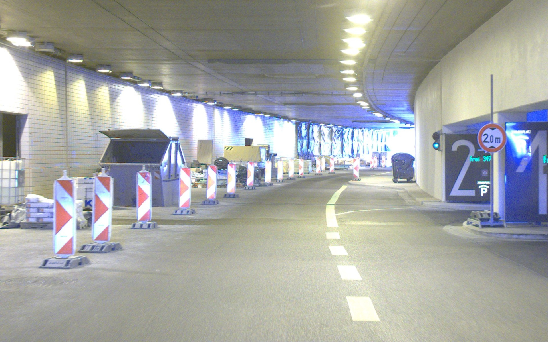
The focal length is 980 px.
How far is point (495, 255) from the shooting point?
50.1 ft

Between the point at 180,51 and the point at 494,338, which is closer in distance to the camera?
the point at 494,338

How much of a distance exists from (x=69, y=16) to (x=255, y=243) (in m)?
7.28

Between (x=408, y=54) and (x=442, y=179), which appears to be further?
(x=442, y=179)

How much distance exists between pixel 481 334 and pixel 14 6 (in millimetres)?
13861

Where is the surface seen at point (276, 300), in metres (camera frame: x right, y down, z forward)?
(0.05, 1.39, 10.33)

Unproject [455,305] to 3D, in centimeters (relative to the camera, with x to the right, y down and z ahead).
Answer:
(191, 143, 1018)

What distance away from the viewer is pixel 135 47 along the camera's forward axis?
89.3ft

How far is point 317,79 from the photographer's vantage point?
38.7m

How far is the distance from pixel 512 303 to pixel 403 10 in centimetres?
1022

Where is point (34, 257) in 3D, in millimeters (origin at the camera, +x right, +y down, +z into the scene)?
(-3471, 1312, 14278)

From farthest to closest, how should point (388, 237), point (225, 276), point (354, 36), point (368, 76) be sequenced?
point (368, 76) → point (354, 36) → point (388, 237) → point (225, 276)

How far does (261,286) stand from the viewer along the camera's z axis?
37.2 feet

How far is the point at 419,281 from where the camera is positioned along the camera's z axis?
12.0 meters

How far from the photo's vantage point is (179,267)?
13.4 metres

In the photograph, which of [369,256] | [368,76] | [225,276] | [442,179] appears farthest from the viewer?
[368,76]

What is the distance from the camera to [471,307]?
32.9 feet

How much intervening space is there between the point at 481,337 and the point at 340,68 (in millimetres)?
25123

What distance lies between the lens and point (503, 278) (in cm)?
1242

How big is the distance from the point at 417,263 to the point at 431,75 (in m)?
22.8

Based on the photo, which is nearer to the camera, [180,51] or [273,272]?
[273,272]

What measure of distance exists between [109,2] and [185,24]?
10.5 feet

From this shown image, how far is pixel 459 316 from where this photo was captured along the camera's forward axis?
9.50m
